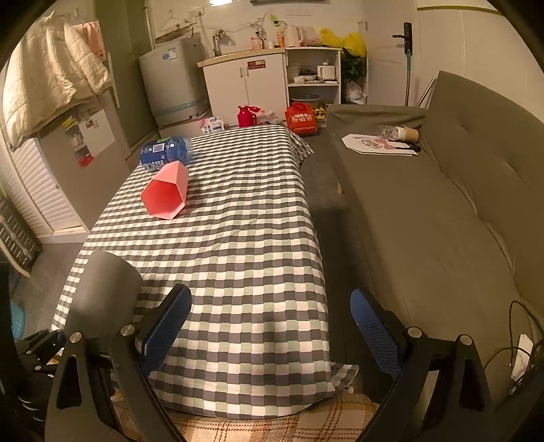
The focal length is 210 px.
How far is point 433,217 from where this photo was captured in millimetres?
494

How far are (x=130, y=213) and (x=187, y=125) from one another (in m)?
1.71

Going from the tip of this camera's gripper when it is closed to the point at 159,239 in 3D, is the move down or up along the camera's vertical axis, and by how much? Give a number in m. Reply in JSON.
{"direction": "up", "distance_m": 0.022}

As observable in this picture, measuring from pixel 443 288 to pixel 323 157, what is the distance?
123.1cm

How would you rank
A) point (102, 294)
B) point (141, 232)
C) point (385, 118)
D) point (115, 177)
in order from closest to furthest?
1. point (102, 294)
2. point (141, 232)
3. point (385, 118)
4. point (115, 177)

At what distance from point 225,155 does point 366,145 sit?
68.8 centimetres

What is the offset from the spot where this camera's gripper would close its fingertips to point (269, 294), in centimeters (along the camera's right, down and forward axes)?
(-0.4, 2.5, 6.1)

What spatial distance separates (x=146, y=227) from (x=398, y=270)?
1.665ft

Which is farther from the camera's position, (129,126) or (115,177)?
(129,126)

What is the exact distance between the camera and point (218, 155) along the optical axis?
41.9 cm

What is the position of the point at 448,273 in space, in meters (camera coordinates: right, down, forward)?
(0.426, 0.109, 0.365)

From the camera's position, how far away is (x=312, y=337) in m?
0.16

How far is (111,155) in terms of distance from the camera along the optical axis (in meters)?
1.10

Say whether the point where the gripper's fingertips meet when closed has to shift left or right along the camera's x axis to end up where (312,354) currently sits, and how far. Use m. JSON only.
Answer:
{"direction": "right", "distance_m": 0.032}

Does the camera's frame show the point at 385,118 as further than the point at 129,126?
No

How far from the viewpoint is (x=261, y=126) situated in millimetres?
510

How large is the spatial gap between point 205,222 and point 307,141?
1.55 meters

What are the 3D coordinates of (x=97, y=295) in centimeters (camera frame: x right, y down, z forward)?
(-16.0, 6.1, 13.5)

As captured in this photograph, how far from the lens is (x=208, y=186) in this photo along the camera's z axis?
1.097ft

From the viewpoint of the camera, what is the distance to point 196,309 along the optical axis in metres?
0.19

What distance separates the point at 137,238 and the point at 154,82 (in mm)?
1874

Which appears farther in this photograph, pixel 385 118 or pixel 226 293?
pixel 385 118

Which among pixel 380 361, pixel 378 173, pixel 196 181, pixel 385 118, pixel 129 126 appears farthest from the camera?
pixel 129 126

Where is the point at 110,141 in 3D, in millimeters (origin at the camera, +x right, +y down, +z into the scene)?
(-1176, -632, 1089)

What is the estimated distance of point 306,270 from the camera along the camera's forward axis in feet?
0.67

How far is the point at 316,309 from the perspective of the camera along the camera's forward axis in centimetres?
17.7

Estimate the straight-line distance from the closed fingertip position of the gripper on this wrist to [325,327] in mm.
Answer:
79
